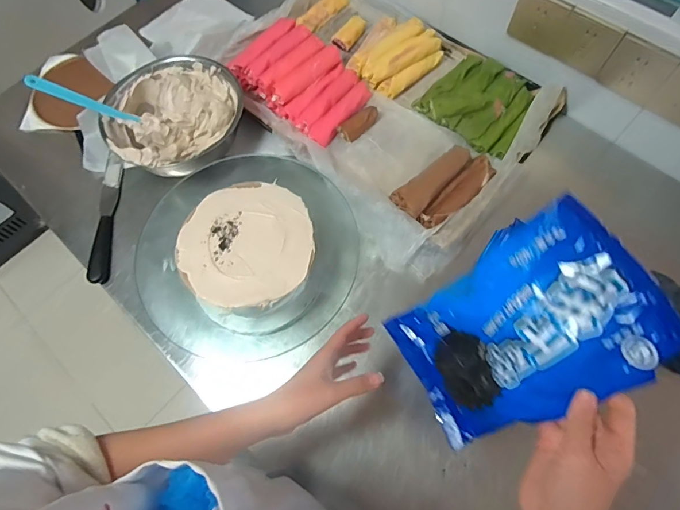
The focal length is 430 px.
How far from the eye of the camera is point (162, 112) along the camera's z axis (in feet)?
2.509

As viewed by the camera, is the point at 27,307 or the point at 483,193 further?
the point at 27,307

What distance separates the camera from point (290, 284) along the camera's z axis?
1.944ft

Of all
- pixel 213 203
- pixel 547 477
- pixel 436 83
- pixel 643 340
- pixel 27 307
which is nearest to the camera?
pixel 643 340

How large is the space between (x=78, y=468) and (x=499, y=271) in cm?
37.3

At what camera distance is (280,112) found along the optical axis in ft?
2.626

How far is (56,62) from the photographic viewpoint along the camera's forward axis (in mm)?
871

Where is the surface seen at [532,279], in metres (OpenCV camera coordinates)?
(0.154, 0.020, 0.351)

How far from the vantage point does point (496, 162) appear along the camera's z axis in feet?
2.486

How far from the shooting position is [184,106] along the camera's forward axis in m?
0.774

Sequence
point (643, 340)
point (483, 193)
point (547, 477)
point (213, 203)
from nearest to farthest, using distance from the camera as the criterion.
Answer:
point (643, 340)
point (547, 477)
point (213, 203)
point (483, 193)

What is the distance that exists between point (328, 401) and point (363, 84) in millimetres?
626

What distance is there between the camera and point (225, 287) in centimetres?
60.3

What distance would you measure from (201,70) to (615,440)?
80.1cm

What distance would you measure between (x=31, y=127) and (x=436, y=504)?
37.59 inches

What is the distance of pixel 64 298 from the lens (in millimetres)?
1514

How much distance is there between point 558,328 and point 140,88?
76.9 cm

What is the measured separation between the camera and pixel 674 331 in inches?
11.94

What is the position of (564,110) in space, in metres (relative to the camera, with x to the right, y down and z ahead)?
(0.421, -0.272, 0.809)

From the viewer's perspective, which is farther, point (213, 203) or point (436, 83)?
point (436, 83)

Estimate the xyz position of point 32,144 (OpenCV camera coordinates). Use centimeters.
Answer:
(-57.5, -20.7, 79.3)

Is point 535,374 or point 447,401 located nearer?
point 535,374

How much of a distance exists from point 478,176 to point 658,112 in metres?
0.297
